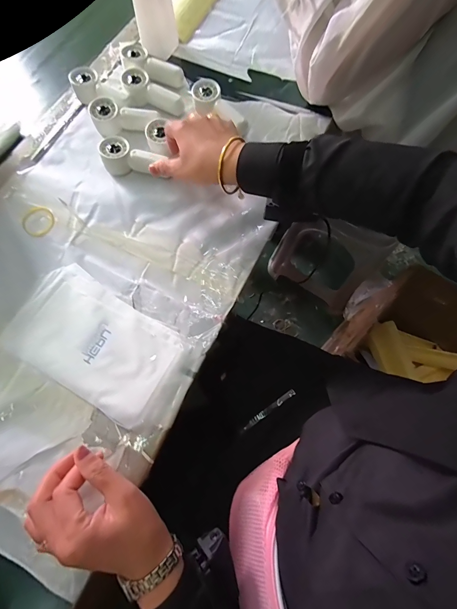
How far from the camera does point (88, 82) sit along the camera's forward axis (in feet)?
1.623

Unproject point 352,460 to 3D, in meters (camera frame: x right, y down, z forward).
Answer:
(0.108, 0.136, 0.258)

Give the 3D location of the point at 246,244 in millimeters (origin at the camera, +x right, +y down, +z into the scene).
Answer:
(27, -87, 433)

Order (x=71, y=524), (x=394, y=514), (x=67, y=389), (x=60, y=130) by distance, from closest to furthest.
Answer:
(x=394, y=514) < (x=71, y=524) < (x=67, y=389) < (x=60, y=130)

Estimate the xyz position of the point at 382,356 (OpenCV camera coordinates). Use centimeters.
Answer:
(47.4, 15.9, 91.3)

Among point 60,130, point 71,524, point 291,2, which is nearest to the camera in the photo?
point 71,524

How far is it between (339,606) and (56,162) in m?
0.620

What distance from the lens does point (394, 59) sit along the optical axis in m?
0.422

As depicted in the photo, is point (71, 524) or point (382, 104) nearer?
point (71, 524)

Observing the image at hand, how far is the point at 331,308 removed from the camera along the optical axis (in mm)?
1075

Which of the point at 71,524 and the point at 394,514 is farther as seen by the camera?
the point at 71,524

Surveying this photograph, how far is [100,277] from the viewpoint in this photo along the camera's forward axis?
0.416 m

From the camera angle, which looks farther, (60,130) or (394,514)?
(60,130)

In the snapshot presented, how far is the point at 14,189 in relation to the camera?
0.478m

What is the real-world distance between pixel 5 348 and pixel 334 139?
46.5cm

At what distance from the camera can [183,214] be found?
0.452 m

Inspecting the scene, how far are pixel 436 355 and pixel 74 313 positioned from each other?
0.986 metres

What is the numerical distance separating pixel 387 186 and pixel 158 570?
419 mm

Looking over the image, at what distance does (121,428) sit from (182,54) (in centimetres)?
65.6

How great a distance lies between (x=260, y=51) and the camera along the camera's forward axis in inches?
22.64

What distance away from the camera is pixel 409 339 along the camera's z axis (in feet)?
3.069

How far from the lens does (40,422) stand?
358 millimetres

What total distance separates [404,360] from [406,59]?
0.758m
